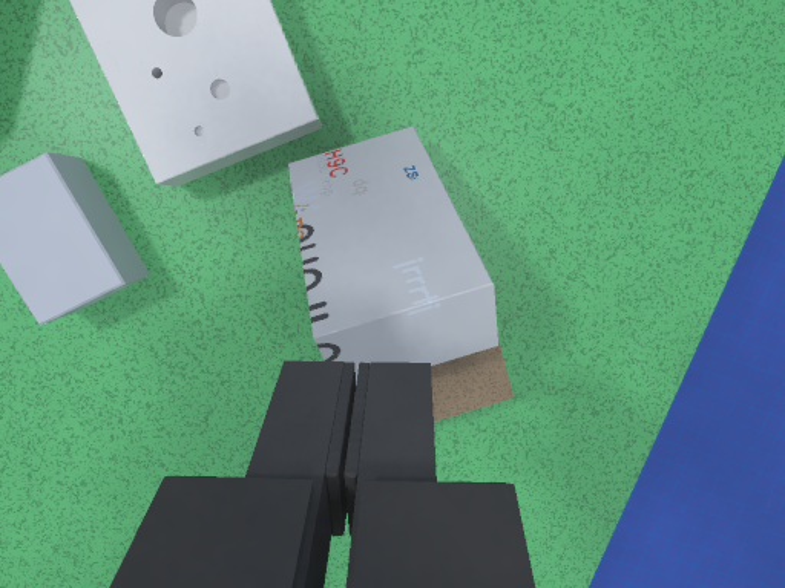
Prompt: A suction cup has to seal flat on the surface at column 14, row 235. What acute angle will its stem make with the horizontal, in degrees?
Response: ~90 degrees

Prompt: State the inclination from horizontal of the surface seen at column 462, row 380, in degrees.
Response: ~0 degrees

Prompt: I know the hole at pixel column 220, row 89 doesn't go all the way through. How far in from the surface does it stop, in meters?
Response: ~0.003 m

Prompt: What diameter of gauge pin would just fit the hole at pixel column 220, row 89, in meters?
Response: ~0.009 m

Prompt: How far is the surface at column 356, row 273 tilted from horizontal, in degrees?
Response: ~53 degrees

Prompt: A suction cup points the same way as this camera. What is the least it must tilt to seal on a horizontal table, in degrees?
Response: ~11 degrees

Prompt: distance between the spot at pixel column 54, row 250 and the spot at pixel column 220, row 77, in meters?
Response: ~0.110 m

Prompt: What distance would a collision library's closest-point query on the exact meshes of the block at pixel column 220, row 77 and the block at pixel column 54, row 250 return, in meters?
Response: ~0.035 m

